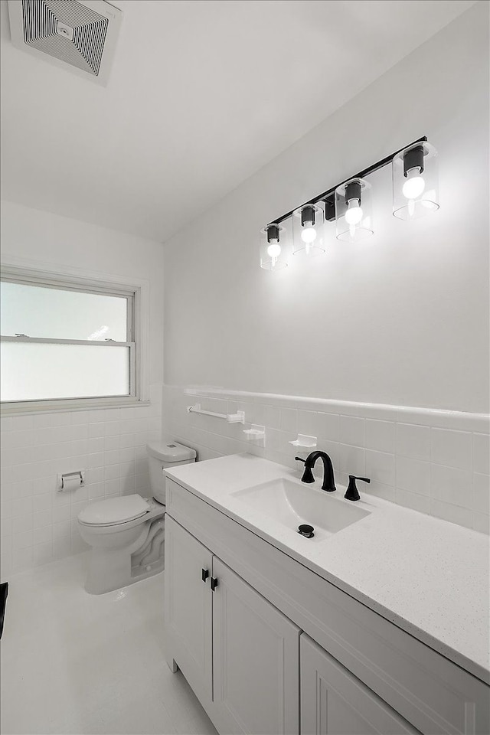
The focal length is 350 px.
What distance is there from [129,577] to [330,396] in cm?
173

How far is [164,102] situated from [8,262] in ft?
4.83

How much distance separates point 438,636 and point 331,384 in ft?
3.16

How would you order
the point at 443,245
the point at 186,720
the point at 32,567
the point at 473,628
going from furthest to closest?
the point at 32,567 → the point at 186,720 → the point at 443,245 → the point at 473,628

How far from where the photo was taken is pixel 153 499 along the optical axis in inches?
97.6

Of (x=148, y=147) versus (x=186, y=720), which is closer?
(x=186, y=720)

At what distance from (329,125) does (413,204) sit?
0.66m

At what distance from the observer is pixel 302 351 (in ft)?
5.31

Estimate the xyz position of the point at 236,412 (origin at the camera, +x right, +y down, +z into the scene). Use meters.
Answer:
(-0.05, 0.26, 1.99)

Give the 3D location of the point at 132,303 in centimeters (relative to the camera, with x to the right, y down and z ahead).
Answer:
(-91, -52, 282)

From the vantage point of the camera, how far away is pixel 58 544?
2387 mm

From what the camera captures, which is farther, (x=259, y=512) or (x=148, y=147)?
(x=148, y=147)

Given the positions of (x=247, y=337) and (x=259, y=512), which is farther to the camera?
(x=247, y=337)

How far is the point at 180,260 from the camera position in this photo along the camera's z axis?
8.71 ft

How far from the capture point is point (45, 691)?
4.71ft

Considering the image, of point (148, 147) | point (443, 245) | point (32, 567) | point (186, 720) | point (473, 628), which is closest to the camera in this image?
point (473, 628)

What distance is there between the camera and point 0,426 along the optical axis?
7.21ft

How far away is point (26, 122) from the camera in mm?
1539

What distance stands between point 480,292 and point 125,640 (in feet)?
7.00

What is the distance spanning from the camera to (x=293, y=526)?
134 centimetres

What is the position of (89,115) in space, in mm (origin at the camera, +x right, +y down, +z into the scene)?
(-673, -1094, 1502)

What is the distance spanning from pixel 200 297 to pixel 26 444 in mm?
1508

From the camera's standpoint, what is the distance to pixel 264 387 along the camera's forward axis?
1.84 m
